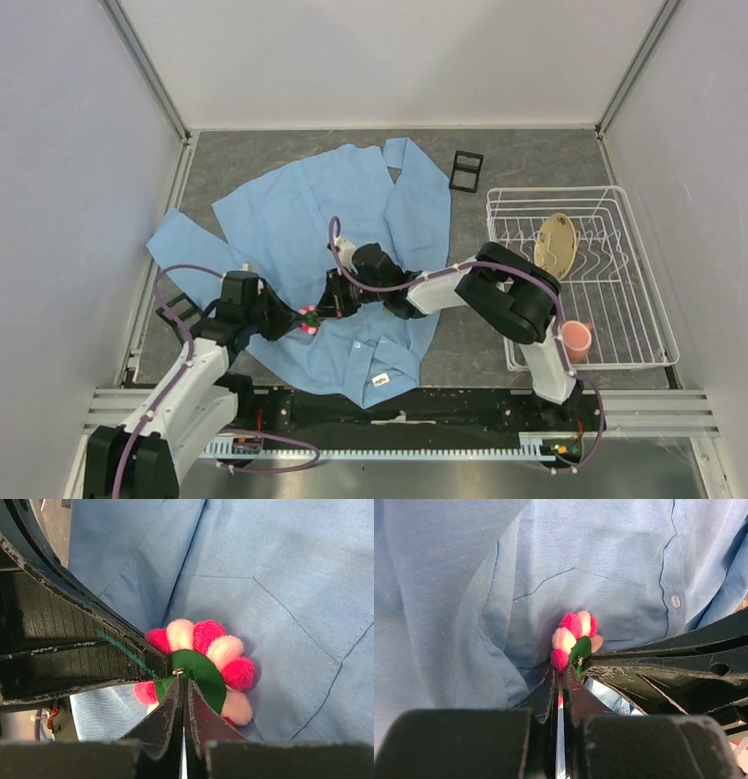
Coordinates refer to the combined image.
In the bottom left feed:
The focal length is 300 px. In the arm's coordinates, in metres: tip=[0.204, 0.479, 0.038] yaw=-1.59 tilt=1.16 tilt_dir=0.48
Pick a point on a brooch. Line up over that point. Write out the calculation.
Brooch: pixel (213, 644)
Where the gripper would land: (211, 683)
Gap right in the picture ≈ 0.014 m
Gap up in the picture ≈ 0.020 m
Picture right, in the arm's axes = (cos(yaw), sin(yaw)) = (cos(-1.59), sin(-1.59)) = (-0.019, -1.000)
Picture up, in the arm's axes = (-sin(yaw), cos(yaw)) = (1.000, -0.019)
Move = gap right × picture right + gap up × picture up = 0.014 × (-0.019, -1.000) + 0.020 × (1.000, -0.019) = (0.020, -0.014) m
Target = tip + move = (0.204, 0.479) + (0.020, -0.014) = (0.224, 0.465) m
Distance to move = √(0.020² + (-0.014)²) = 0.024 m
Lined up already (within 0.02 m)? 0.024 ≥ 0.02, so no
